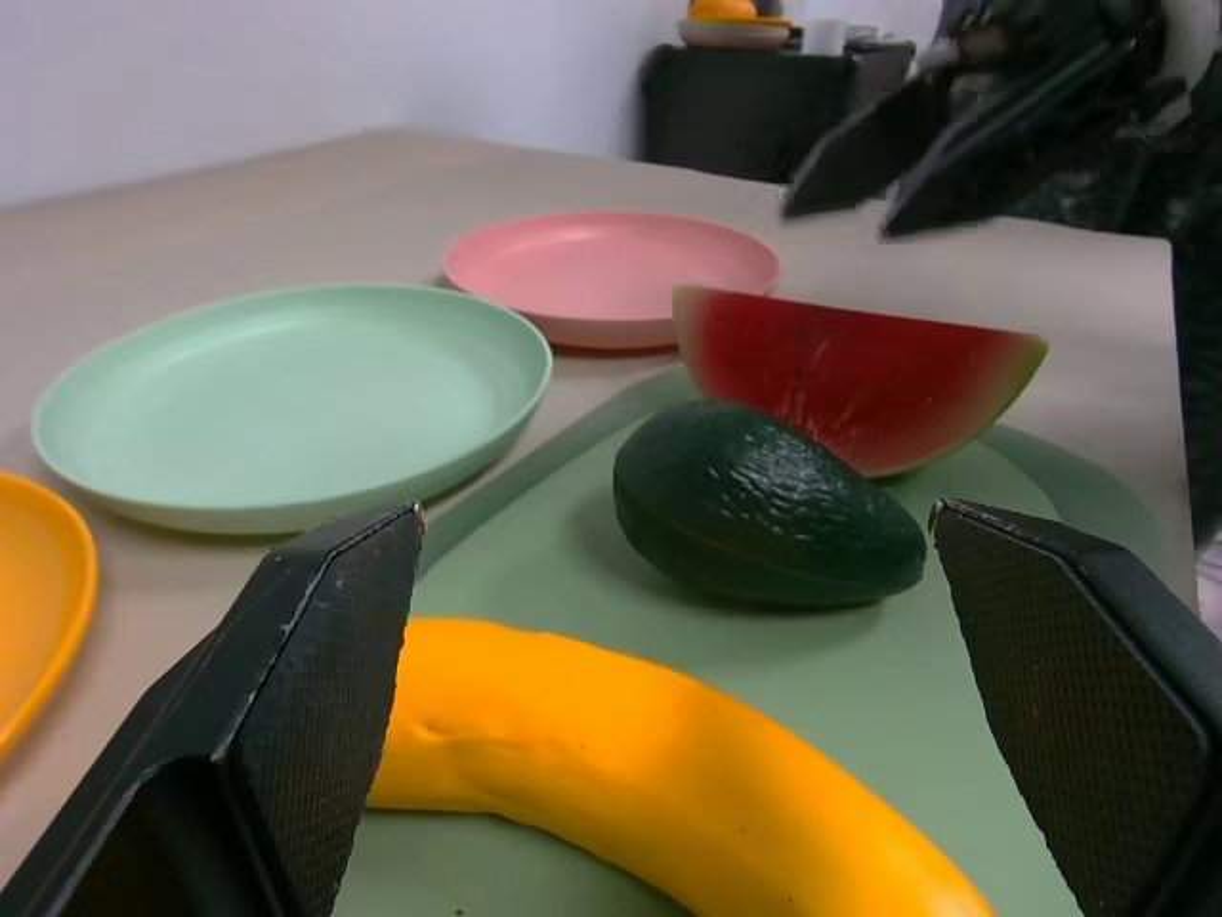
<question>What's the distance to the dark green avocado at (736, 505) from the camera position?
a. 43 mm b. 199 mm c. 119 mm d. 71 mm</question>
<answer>b. 199 mm</answer>
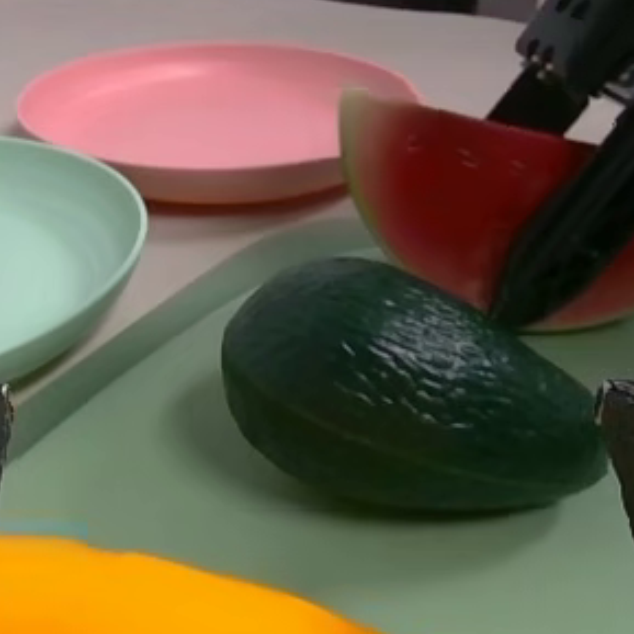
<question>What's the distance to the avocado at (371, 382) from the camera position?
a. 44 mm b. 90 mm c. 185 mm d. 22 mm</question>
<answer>c. 185 mm</answer>
